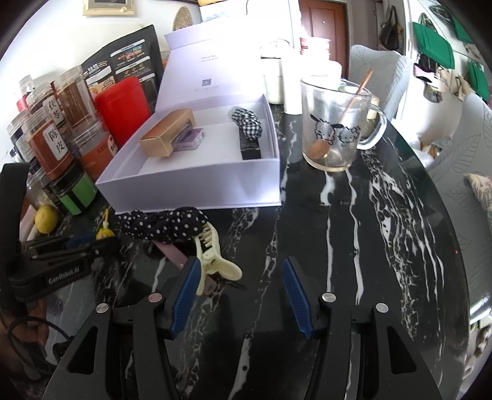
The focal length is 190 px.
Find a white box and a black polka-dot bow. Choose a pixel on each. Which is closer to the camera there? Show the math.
White box: at (212, 54), depth ≈ 31.5 cm
Black polka-dot bow: at (166, 227), depth ≈ 15.5 cm
Compare the depths: 15.5 < 31.5
Closer: black polka-dot bow
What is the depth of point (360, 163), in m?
0.227
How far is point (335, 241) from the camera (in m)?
0.162
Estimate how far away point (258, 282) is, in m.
0.149
